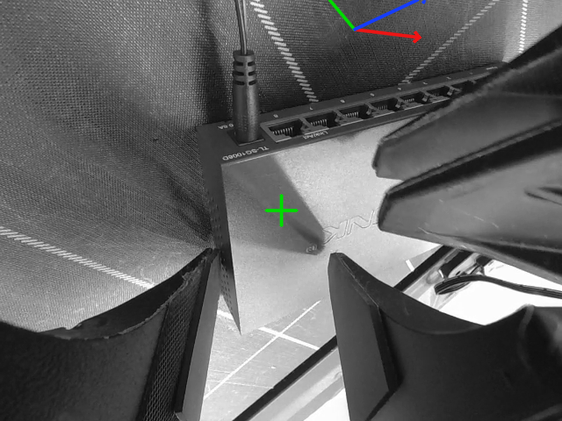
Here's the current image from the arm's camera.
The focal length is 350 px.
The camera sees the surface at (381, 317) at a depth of 3.1 in.
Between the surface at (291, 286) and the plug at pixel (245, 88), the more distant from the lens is the surface at (291, 286).
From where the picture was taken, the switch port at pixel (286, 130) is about 4.7 in away.
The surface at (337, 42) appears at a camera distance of 4.7 in.
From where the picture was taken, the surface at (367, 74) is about 5.3 in away.
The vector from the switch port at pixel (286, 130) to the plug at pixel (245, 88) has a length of 1.0 in.
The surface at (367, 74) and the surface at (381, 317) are 3.8 in apart.
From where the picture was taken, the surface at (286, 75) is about 4.7 in away.
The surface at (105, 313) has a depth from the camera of 3.2 in.
